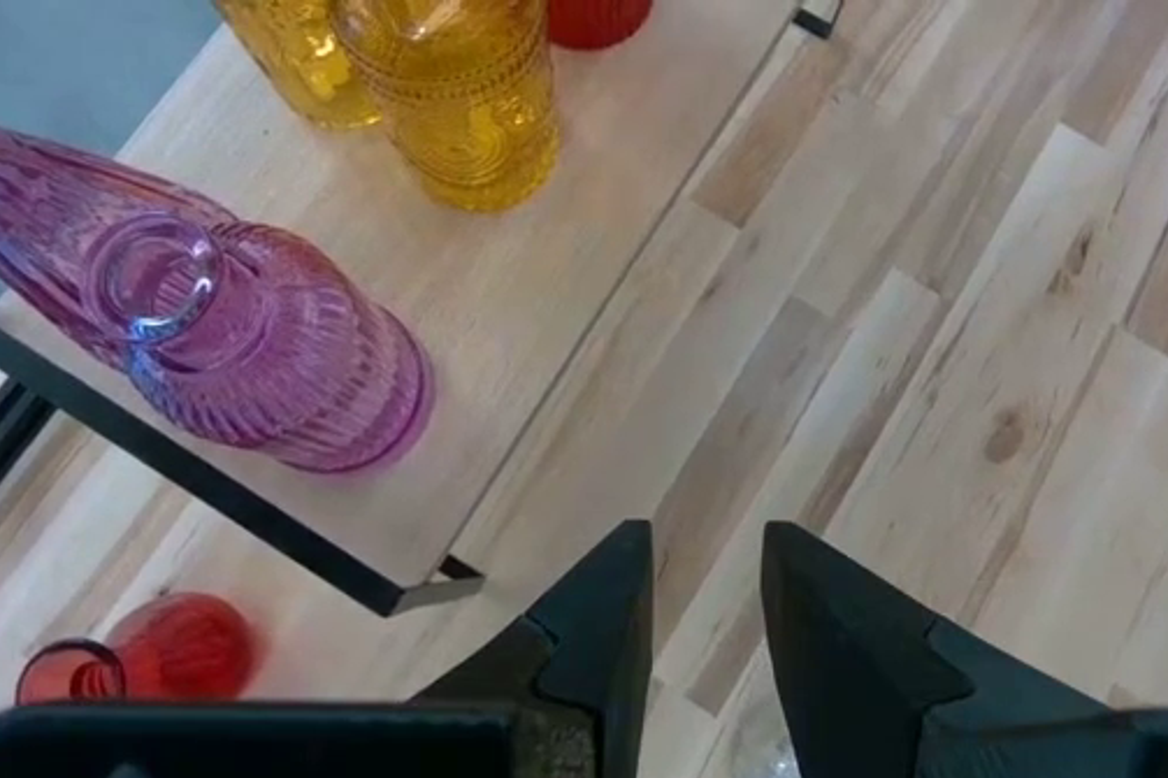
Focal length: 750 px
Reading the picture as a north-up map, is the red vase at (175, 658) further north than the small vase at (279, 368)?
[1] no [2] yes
1
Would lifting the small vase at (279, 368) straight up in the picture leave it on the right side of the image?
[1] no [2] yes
1
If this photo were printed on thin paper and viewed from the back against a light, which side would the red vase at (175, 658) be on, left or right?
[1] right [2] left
1
